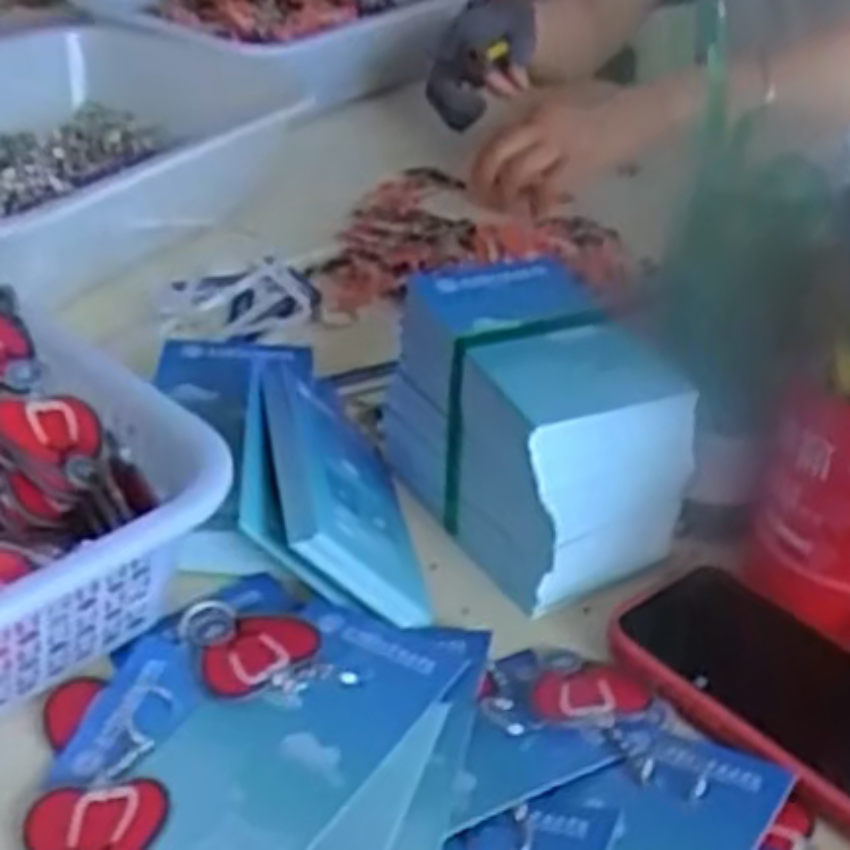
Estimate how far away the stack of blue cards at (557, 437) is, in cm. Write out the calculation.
Edges: (539, 260), (539, 615)
Physical size ≈ 16.9 cm
Apparent size = 615 - 260 = 355 px
Focal length ≈ 1260 px
Distance from the camera = focal length · physical size / apparent size = 1260 · 16.9 / 355 = 60.0 cm
